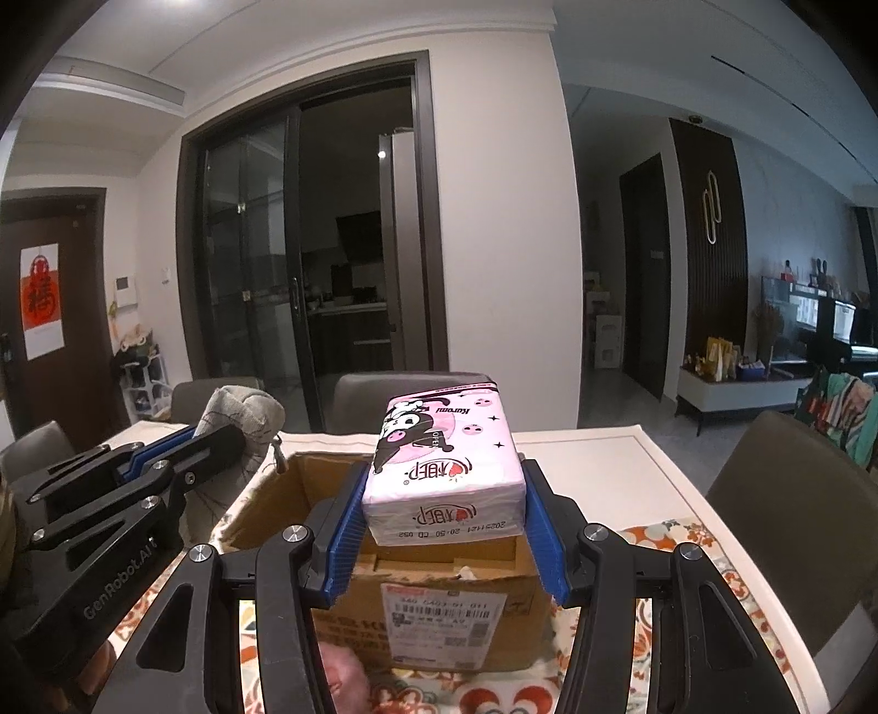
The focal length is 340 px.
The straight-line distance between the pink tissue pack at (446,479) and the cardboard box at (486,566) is 28 cm.
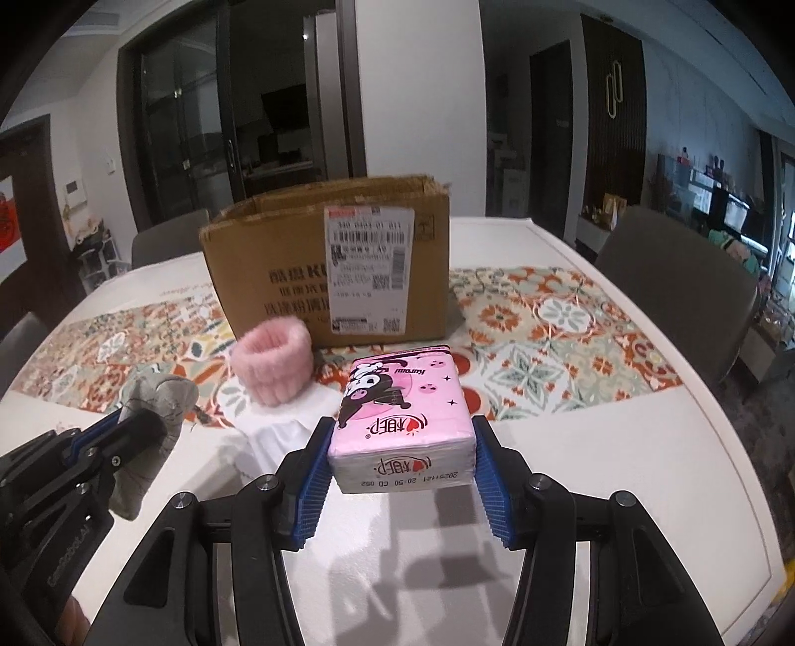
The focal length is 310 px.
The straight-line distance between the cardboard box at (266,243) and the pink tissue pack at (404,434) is 22 cm.
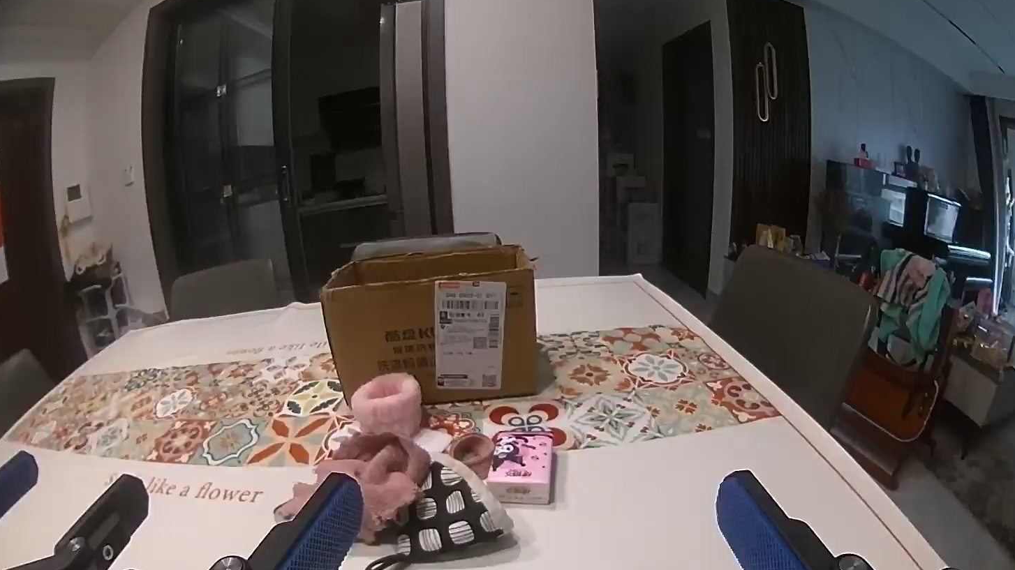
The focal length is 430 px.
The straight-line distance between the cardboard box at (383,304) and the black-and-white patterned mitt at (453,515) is 24 cm.
